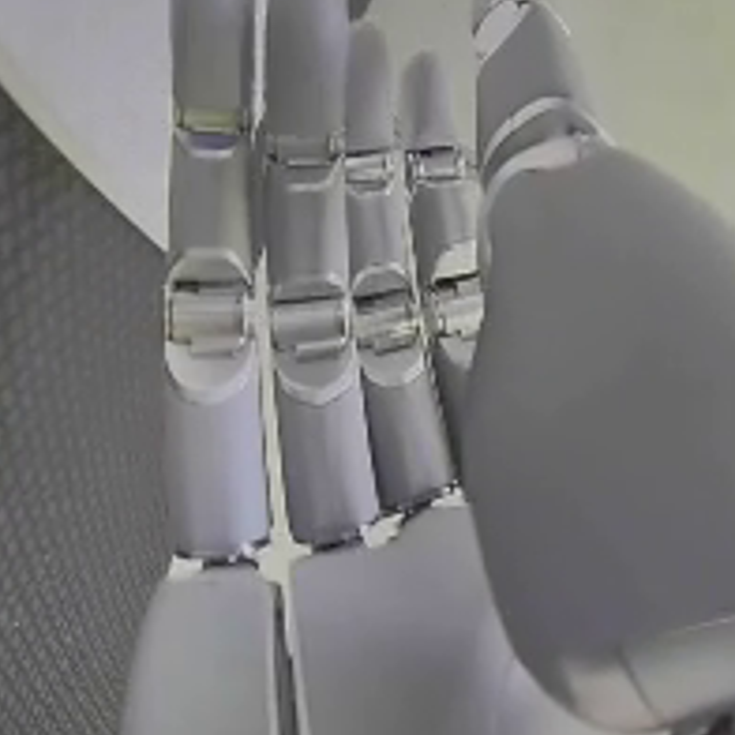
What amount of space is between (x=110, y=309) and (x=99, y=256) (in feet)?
0.10

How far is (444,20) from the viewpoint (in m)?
0.94

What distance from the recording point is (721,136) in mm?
876

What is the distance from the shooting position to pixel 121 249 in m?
0.22

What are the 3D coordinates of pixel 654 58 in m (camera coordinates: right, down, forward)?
(0.592, -0.517, 0.865)

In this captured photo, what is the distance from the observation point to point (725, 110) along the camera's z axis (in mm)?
856

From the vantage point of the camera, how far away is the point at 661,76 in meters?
0.87

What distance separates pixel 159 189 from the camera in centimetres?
22.1

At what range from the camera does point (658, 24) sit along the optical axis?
841mm

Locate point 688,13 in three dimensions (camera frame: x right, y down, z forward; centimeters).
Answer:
(66.5, -59.7, 81.4)

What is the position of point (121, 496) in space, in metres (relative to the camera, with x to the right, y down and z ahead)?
(-0.157, 0.070, 0.323)

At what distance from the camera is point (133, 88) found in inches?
6.69

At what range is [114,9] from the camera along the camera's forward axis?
0.462 ft
